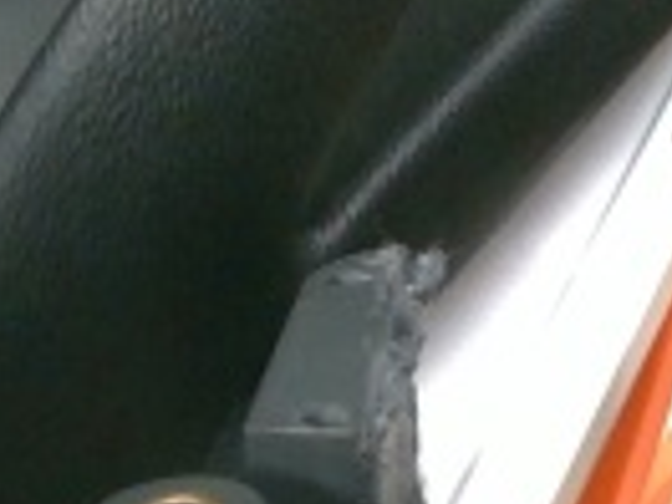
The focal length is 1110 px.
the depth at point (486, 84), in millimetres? 130
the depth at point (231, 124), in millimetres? 117
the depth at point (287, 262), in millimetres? 118
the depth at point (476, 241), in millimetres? 134
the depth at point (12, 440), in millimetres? 113
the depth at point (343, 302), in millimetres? 90
